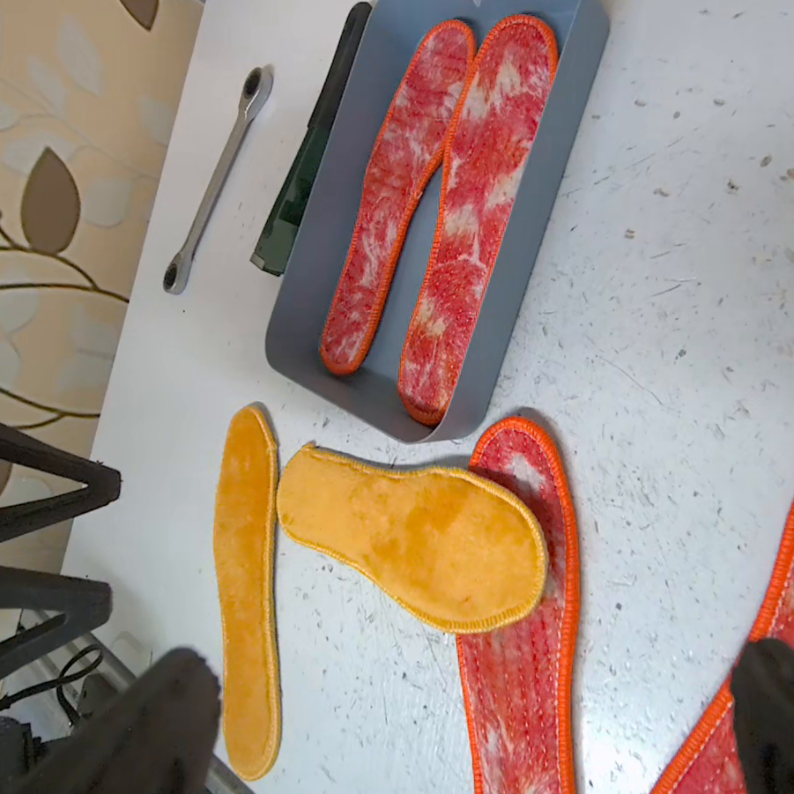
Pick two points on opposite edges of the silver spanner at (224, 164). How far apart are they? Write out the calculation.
Actual size ≈ 22.7 cm
Edges: (171, 293), (265, 67)
Size in the image = sqrt((265 - 171)^2 + (293 - 67)^2) = 245 px
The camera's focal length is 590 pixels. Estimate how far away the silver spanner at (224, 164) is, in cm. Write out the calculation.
Distance = focal length * actual size / size in the image = 590 * 22.7 / 245 = 54.7 cm
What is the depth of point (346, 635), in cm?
37.0
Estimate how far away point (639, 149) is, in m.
0.31
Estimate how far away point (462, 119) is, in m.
0.38
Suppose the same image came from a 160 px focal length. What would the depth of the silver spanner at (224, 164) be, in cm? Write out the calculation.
Distance = focal length * actual size / size in the image = 160 * 22.7 / 245 = 14.8 cm
